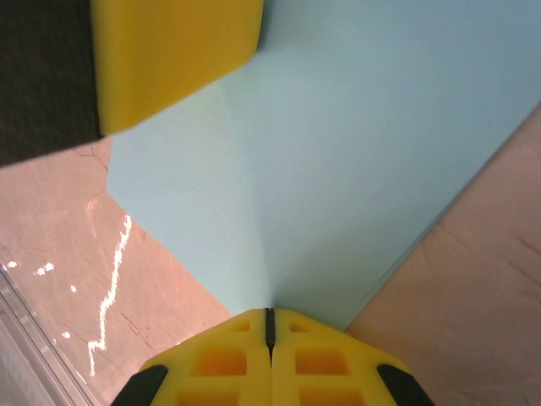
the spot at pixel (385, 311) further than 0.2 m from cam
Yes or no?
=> no
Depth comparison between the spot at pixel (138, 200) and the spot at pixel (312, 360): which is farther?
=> the spot at pixel (138, 200)
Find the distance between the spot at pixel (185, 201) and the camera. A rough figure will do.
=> 0.10 m
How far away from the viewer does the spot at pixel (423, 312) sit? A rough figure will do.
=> 0.07 m
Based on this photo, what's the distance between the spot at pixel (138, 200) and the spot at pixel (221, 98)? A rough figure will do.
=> 0.05 m
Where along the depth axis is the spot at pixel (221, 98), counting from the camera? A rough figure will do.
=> 0.08 m
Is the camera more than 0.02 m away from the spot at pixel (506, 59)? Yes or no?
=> yes
